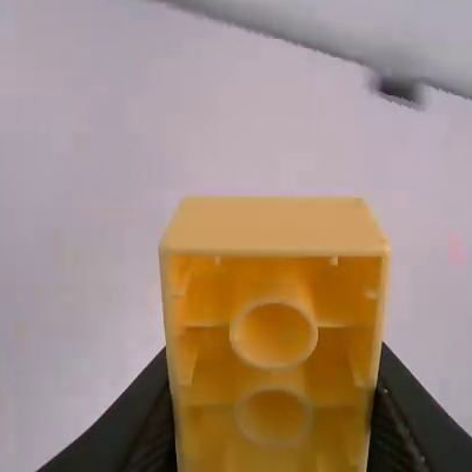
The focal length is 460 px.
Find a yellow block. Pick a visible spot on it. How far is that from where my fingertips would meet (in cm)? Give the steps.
Where the fingertips would meet: at (272, 360), depth ≈ 9.5 cm
Yellow block: at (274, 227), depth ≈ 6.7 cm
Ahead = object depth − fingertip depth = 6.7 − 9.5 = -2.8 cm
Right of the fingertips ≈ 0.0 cm
Down from the fingertips ≈ -3.0 cm
Straight-line distance = √(ahead² + right² + down²) = √((-2.8)² + 0.0² + (-3.0)²) = 4.1 cm
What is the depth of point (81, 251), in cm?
28.1
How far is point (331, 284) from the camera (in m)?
0.068
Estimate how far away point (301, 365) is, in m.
0.071
